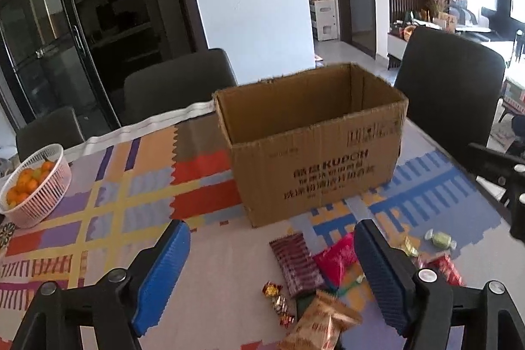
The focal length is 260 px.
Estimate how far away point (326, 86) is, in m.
0.422
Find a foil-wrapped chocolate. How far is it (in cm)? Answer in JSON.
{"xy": [314, 338], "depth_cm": 20.1}
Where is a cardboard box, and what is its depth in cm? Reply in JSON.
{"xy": [311, 138], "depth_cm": 29.0}
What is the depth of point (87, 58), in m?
1.252
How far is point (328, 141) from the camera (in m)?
0.299
